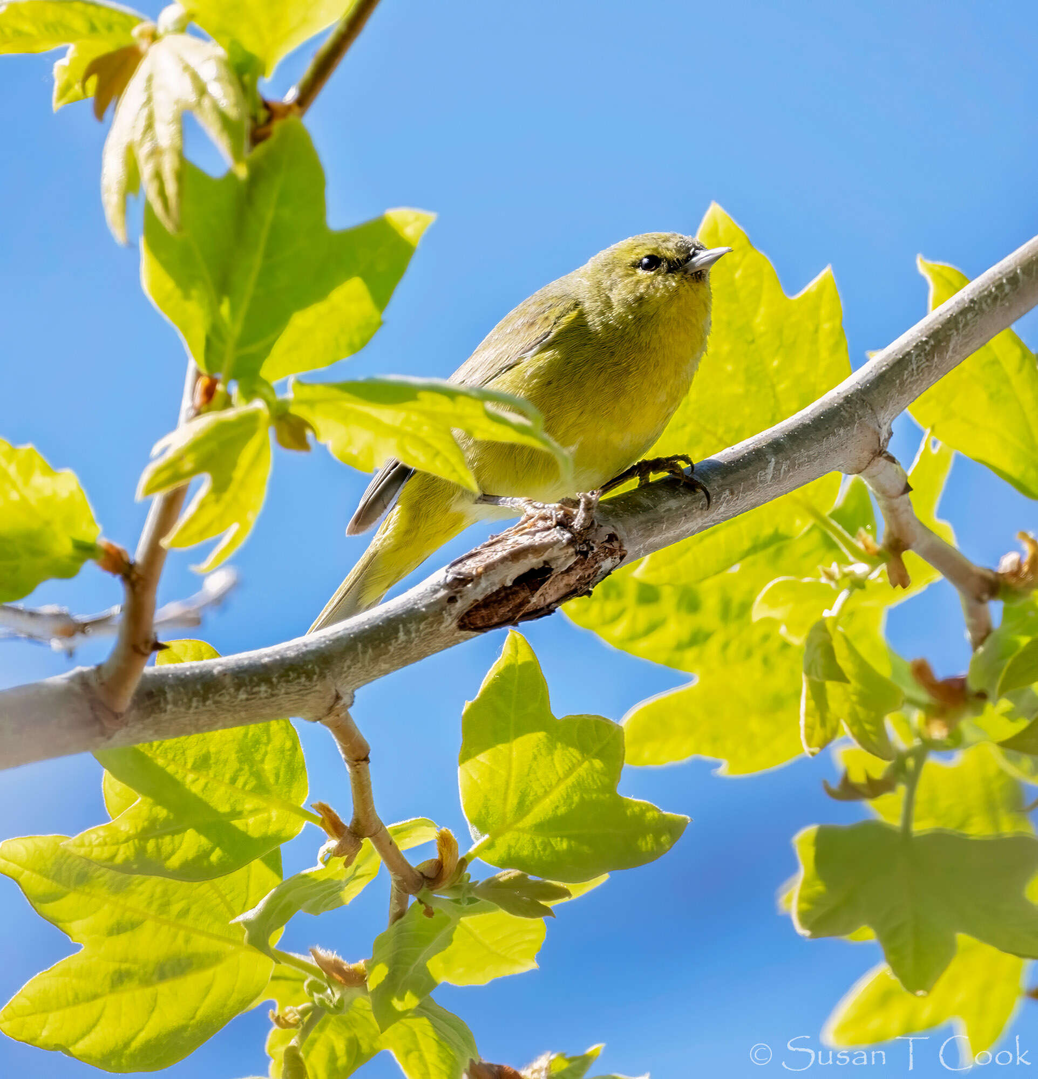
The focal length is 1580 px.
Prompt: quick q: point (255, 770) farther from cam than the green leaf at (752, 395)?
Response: No.

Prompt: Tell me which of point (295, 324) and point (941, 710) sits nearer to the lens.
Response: Of the two, point (295, 324) and point (941, 710), the one nearest the camera is point (295, 324).

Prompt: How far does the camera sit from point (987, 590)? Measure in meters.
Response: Point (987, 590) appears at a camera distance of 0.267 meters.

